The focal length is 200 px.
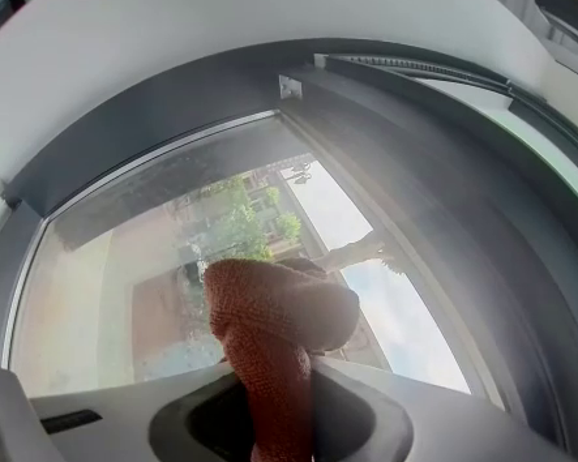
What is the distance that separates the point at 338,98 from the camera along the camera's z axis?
0.182 m

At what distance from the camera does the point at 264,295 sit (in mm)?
75

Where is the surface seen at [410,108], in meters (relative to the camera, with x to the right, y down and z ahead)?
(0.110, -0.115, 0.155)

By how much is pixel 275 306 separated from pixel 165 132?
14.69 inches

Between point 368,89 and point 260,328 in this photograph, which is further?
point 368,89

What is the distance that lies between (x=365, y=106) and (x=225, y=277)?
7.19 inches

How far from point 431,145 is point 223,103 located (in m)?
0.325

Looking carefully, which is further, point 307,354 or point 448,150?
point 448,150

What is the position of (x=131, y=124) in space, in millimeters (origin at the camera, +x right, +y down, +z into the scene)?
(-264, -190, 266)

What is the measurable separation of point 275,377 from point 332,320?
0.034m

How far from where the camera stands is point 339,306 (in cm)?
8.3

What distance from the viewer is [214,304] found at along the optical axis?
0.249 feet

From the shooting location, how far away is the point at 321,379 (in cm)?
6.6

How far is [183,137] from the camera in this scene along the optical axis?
1.052 ft

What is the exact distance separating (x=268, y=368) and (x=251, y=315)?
0.022 metres

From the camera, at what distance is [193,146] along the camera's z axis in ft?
1.108

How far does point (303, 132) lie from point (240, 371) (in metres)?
0.298

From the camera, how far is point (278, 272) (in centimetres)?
8.5

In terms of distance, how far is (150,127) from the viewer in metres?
0.285

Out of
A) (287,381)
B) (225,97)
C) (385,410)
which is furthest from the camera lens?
(225,97)

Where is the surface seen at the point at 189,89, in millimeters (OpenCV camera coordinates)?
(-156, -233, 269)

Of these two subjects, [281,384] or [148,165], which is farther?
[148,165]

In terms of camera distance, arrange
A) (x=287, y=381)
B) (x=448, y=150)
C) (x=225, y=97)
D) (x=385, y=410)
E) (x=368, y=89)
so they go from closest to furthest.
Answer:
(x=385, y=410)
(x=287, y=381)
(x=448, y=150)
(x=368, y=89)
(x=225, y=97)
